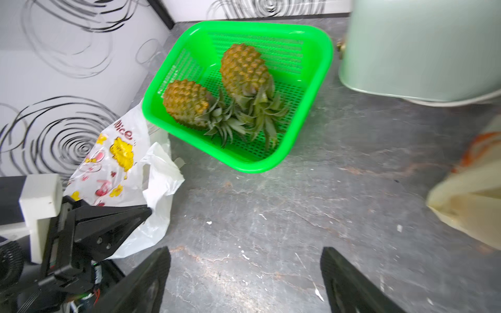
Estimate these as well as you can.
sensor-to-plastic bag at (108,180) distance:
18.4in
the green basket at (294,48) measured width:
10.5in
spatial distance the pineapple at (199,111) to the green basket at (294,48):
8.7in
